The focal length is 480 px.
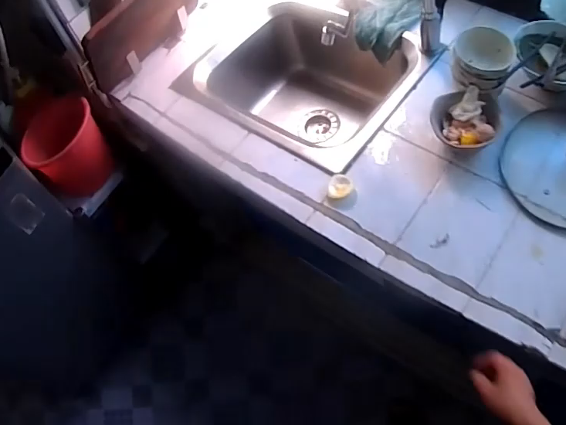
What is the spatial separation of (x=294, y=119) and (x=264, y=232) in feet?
1.16

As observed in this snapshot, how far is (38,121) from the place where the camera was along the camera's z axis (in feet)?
3.67

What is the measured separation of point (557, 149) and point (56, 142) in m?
1.09

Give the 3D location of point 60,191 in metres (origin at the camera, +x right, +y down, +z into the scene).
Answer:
(-0.574, -0.046, 1.126)

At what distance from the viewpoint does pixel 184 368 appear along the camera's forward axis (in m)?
1.48

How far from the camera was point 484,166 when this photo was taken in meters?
0.78

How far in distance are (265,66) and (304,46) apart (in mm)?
128

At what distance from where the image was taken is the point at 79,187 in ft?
3.74

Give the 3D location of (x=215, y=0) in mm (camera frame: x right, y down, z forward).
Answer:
(-206, -583, 1233)

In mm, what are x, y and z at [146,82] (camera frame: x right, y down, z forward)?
(-348, -314, 1121)

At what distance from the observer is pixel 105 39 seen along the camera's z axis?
924mm

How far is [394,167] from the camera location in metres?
0.83

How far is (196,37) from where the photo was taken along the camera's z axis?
3.843 ft

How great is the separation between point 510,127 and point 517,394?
1.627 feet

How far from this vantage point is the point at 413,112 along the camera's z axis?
0.88m

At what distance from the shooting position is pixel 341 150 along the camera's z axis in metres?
0.88
